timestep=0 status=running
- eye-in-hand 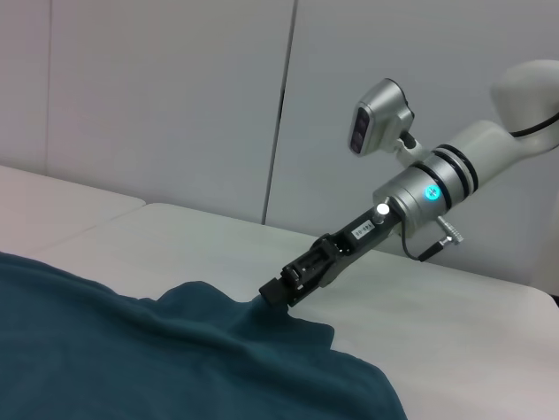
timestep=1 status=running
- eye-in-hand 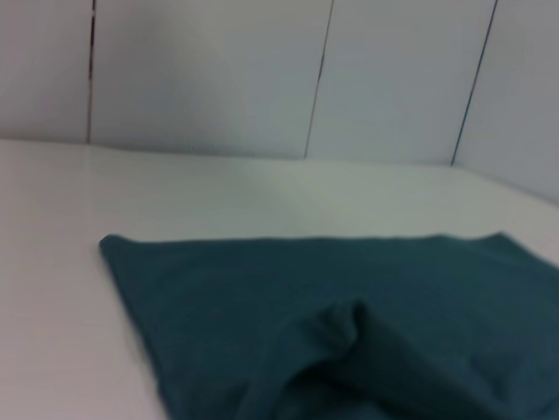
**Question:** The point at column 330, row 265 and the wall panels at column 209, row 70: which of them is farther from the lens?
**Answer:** The wall panels at column 209, row 70 is the more distant one.

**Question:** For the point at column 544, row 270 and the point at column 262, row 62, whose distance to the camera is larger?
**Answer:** The point at column 262, row 62, by depth.

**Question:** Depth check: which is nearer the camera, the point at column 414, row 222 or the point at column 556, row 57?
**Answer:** That's the point at column 414, row 222.

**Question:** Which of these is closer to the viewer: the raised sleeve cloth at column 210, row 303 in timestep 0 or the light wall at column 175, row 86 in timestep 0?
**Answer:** It's the raised sleeve cloth.

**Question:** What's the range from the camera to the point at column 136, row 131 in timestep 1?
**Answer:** Around 34.8 inches.

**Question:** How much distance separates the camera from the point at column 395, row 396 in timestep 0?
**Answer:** Maybe 16.1 inches.

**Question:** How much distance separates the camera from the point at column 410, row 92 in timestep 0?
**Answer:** Around 28.7 inches.

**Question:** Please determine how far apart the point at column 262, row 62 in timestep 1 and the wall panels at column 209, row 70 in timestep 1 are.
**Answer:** It's about 3.8 inches.

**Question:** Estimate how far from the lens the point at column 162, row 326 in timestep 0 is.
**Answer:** Approximately 17.6 inches.

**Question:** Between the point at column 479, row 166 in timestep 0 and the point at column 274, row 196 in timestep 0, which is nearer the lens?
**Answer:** Going with the point at column 479, row 166 in timestep 0.

